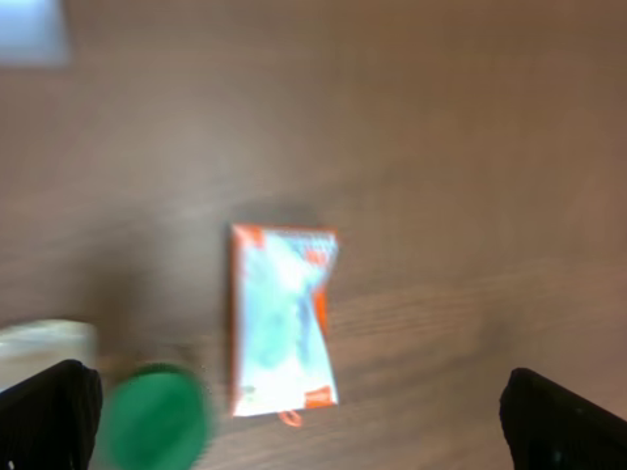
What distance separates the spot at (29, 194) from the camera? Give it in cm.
approximately 29.8 centimeters
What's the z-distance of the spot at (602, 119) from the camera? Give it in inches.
approximately 20.4 inches
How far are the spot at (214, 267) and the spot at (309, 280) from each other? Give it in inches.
approximately 3.1 inches
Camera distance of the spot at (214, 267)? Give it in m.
approximately 0.342 meters
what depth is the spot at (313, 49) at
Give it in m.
approximately 0.385 meters
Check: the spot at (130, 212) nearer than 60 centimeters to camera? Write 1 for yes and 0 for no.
1
